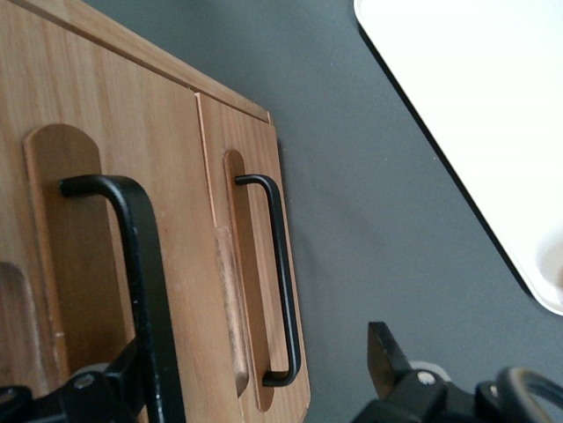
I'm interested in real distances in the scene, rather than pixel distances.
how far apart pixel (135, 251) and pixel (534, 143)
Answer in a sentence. A straight line from pixel (135, 251) to pixel (534, 143) would be 349 millimetres long.
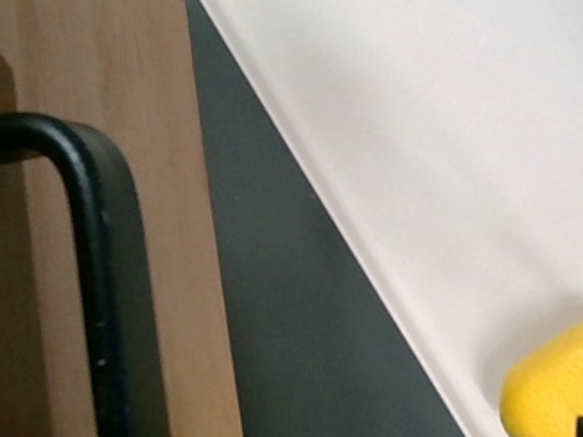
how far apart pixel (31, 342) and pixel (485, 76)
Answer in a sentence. A straight line from pixel (31, 342) to pixel (485, 76) would be 275 millimetres long.
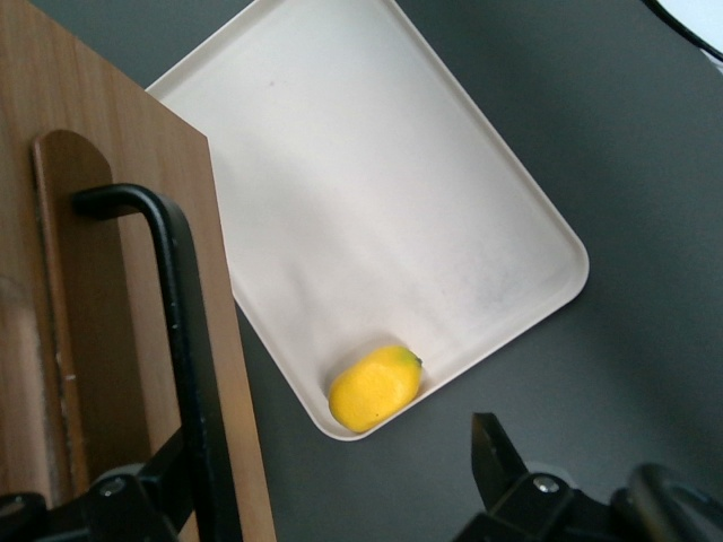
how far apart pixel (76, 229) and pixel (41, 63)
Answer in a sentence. A straight line from pixel (76, 229) to pixel (41, 63) would be 62 millimetres long.
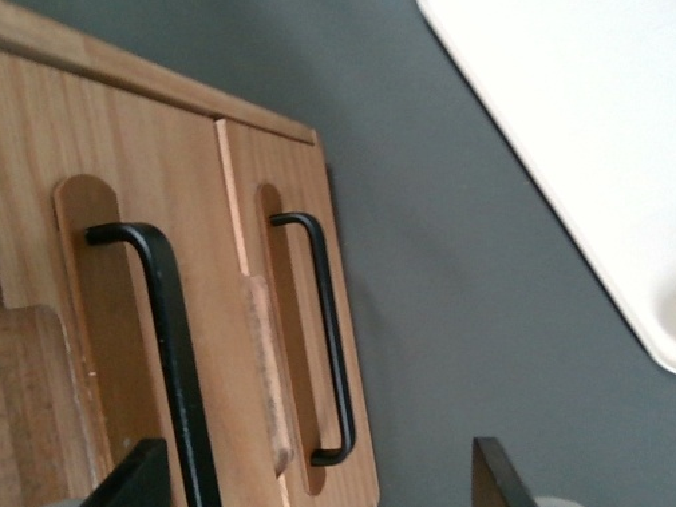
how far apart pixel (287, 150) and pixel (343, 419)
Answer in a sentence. A straight line from pixel (287, 150) to pixel (343, 419) would be 196 millimetres long.
